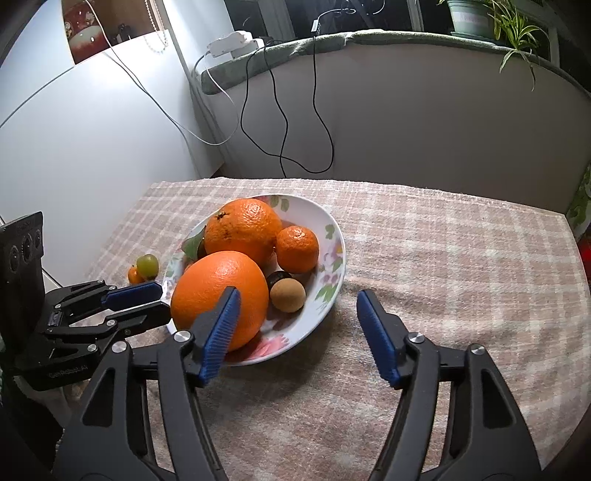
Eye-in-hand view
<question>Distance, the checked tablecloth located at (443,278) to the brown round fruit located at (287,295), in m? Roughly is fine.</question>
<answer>0.13</answer>
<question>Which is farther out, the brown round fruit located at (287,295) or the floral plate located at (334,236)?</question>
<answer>floral plate</answer>
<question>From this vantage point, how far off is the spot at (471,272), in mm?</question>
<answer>159</answer>
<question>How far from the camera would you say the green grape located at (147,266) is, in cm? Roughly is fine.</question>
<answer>25</answer>
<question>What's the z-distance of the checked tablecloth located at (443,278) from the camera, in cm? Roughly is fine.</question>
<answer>17</answer>
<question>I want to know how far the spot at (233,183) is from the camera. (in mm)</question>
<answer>357</answer>
